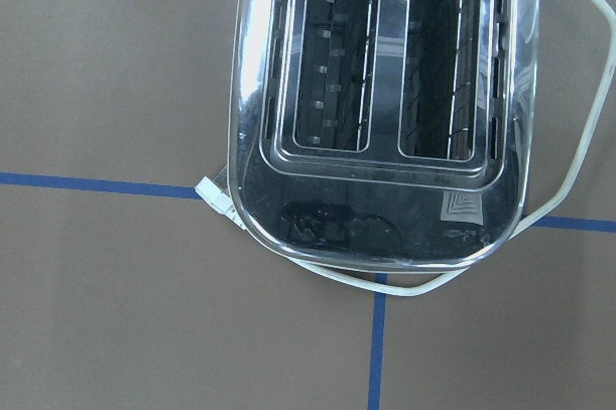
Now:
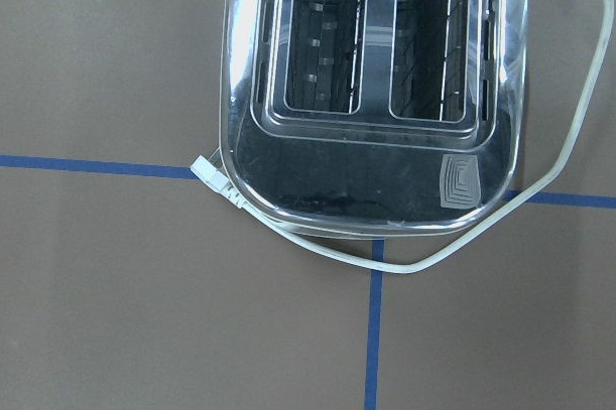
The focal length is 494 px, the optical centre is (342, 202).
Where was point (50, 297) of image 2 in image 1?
[53, 316]
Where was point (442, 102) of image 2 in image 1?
[450, 136]
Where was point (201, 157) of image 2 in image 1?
[206, 178]
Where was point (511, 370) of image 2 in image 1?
[513, 394]
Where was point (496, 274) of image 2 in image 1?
[499, 298]
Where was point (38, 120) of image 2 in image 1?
[43, 137]
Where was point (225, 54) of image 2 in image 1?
[234, 89]
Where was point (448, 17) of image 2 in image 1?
[457, 50]
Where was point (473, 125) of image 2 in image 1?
[482, 164]
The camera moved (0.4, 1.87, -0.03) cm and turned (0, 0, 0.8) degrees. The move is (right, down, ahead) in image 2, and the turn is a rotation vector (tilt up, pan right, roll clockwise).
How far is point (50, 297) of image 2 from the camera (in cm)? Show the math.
In image 1: (53, 316)
Lens distortion: small
With the camera's turn undone = (53, 316) rotated by (0, 0, -0.8) degrees = (55, 320)
Disparity in y = 320 - 297 = 23 px
Pixels from centre = 320 - 202 = 118 px
Depth = (focal length * move down - pixels from centre * move ahead) / disparity = (494 * 1.87 - 118 * (-0.03)) / 23 = (923.78 - (-3.54)) / 23 = 927.32 / 23 = 40.3 cm
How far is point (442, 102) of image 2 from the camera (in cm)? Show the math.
In image 1: (450, 136)
Lens distortion: small
With the camera's turn undone = (450, 136) rotated by (0, 0, -0.8) degrees = (449, 134)
Disparity in y = 134 - 102 = 32 px
Pixels from centre = 134 - 202 = -68 px
Depth = (focal length * move down - pixels from centre * move ahead) / disparity = (494 * 1.87 - (-68) * (-0.03)) / 32 = (923.78 - 2.04) / 32 = 921.74 / 32 = 28.8 cm
